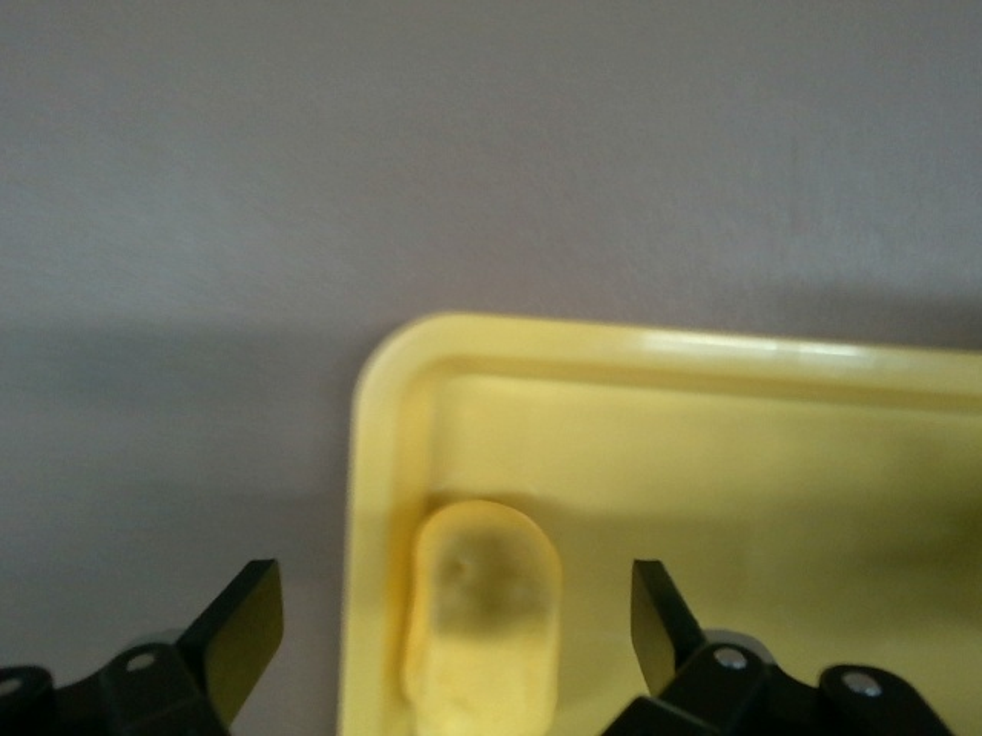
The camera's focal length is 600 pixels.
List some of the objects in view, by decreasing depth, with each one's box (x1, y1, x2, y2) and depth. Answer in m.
1. yellow plastic tray: [341, 314, 982, 736], 0.232 m
2. yellow oblong object: [402, 500, 562, 736], 0.216 m

